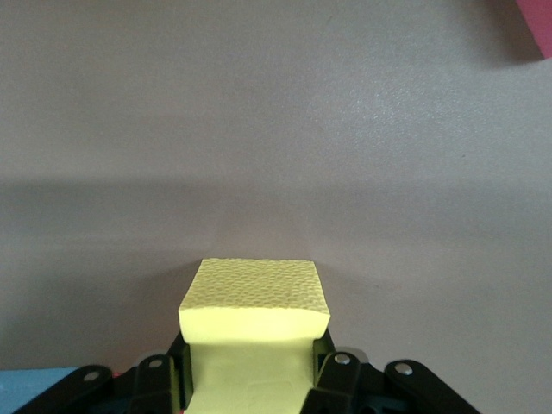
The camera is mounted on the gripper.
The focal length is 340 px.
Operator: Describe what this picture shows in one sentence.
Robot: A black gripper holds a pale yellow block over a plain grey surface, with part of a pinkish-red object at the top right and part of a light blue one at the bottom left.
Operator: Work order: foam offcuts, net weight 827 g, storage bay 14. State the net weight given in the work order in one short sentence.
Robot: The net weight is 827 g.
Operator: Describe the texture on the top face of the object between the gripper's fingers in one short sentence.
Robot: It has a bumpy, dimpled texture.
Operator: The surface at column 351, row 182 is how far from the camera?
Robot: 183 millimeters
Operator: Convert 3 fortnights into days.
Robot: 42 days
Operator: depth from camera for the surface at column 301, row 188
Robot: 181 millimeters
Operator: Quick one: the yellow block located at column 254, row 315 nearer the lens than the surface at column 236, row 103?
Robot: yes
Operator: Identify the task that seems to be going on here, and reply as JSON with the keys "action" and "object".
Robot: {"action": "gripping", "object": "yellow block"}
